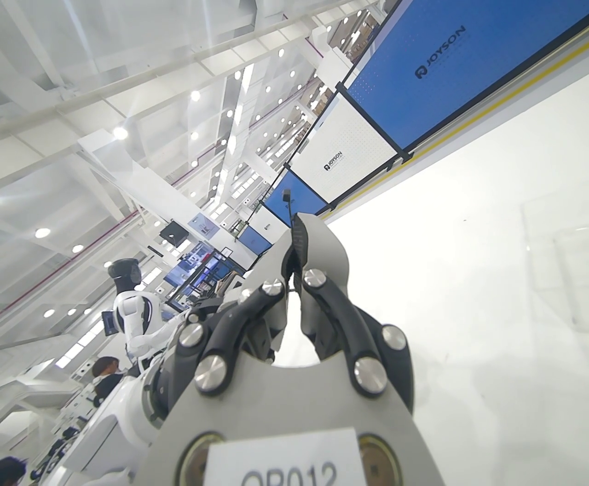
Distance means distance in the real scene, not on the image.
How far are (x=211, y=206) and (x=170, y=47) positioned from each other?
12.892ft

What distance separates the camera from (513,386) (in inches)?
5.46

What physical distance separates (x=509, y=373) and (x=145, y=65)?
6.371 m

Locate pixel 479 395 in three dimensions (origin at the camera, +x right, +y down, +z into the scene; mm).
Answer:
(130, 117, 149)

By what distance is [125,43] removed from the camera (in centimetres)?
373.4

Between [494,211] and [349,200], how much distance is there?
2825 mm

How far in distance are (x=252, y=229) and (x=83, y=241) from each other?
4.393 m

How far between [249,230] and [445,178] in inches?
196.66

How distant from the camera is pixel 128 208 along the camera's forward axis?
5785 millimetres

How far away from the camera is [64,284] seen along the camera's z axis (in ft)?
16.178

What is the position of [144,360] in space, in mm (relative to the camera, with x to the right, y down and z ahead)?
(-958, 793, 1262)

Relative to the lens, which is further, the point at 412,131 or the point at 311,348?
the point at 412,131

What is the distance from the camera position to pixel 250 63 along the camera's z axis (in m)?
5.323

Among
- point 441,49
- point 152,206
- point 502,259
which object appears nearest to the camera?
point 502,259

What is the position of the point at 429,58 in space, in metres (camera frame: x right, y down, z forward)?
(1.050, -1.403, 1.667)

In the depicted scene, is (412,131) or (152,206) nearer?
(412,131)

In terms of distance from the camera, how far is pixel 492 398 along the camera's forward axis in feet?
0.468

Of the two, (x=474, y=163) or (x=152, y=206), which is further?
(x=152, y=206)

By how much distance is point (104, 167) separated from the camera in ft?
13.228

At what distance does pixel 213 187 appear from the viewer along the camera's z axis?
22.919 feet

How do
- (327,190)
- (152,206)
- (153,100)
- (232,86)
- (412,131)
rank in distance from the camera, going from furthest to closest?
(232,86) > (152,206) > (153,100) > (327,190) > (412,131)

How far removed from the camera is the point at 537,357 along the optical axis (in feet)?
0.457

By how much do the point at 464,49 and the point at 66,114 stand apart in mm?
5878
